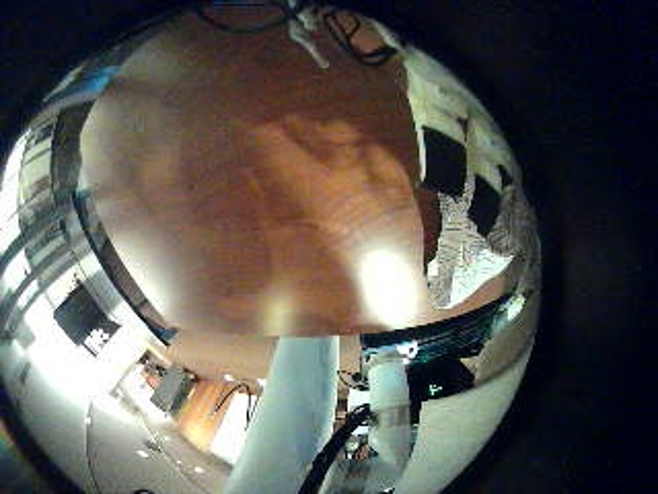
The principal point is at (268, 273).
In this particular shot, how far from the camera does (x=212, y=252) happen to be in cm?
17.7

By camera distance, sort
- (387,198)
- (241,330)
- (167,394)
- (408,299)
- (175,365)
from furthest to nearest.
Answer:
(175,365) → (167,394) → (241,330) → (408,299) → (387,198)

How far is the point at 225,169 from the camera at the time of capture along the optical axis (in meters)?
0.119

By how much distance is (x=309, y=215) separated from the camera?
12.4 cm

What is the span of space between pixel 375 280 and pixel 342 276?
1.41 inches

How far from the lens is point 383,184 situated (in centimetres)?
9.1

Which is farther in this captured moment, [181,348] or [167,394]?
[167,394]

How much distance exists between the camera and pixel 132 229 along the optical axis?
200 millimetres

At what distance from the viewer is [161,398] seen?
136.47 inches

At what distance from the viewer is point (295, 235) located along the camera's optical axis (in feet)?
0.454

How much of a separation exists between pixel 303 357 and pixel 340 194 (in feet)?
3.324

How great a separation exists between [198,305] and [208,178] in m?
0.207

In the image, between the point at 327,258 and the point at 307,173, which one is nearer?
the point at 307,173

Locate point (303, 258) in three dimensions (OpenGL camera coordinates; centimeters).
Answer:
(3.5, 1.5, -14.8)

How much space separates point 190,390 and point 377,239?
21.741ft

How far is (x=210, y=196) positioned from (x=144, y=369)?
7.674 meters

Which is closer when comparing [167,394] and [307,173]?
[307,173]

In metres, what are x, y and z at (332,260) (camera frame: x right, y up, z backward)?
(0.062, 0.013, -0.141)

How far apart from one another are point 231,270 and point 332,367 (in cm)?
103.6

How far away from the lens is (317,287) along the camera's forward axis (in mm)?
162

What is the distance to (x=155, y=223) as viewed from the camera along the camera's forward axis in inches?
7.01

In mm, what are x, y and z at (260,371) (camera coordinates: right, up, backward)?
(-129, -1627, -2294)

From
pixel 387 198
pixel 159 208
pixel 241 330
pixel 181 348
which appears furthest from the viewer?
pixel 181 348
